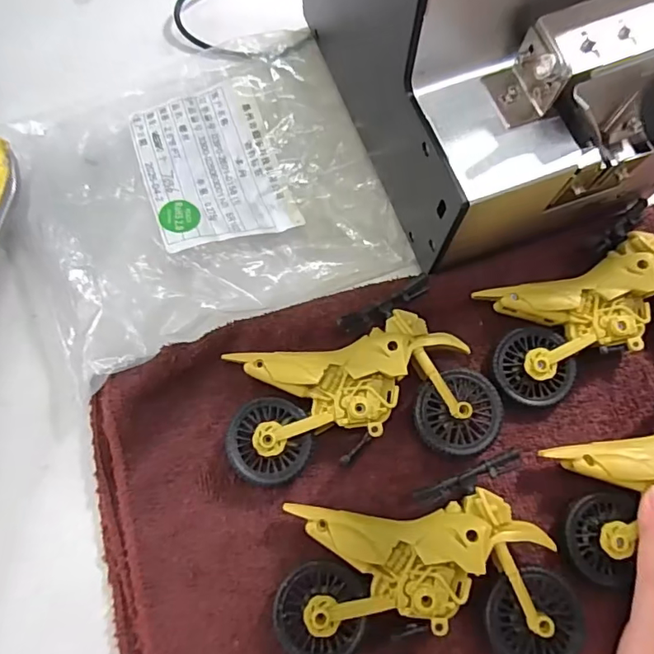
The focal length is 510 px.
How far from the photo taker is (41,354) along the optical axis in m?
0.251

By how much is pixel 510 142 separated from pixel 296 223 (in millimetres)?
109

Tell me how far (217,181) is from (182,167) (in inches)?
0.78

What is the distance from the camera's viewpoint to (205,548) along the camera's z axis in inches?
8.73

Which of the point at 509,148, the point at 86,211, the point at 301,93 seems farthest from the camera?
the point at 301,93

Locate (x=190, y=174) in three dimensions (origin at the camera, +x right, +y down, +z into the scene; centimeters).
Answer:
(-7.2, -8.1, 26.8)

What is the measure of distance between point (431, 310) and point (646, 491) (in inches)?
4.61

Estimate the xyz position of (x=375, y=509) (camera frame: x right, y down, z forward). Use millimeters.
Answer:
(22, 80, 226)

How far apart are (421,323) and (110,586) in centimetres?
17.6

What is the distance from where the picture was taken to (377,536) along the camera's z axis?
207mm

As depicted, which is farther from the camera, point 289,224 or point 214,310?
point 289,224

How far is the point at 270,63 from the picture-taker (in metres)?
0.281

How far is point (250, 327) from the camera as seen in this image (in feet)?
0.798

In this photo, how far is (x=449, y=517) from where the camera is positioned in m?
0.210

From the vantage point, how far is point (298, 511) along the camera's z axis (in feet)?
0.705

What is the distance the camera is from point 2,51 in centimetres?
29.9

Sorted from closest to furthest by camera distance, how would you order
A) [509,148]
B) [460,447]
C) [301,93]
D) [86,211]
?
[509,148] < [460,447] < [86,211] < [301,93]

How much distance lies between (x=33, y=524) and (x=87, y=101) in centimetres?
21.9

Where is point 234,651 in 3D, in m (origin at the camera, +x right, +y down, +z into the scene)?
(-0.038, 0.132, 0.211)

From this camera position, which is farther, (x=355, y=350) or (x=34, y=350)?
(x=34, y=350)

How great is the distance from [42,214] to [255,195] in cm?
10.4

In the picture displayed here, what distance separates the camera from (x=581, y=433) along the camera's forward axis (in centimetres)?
23.5

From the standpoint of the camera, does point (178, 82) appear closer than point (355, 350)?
No
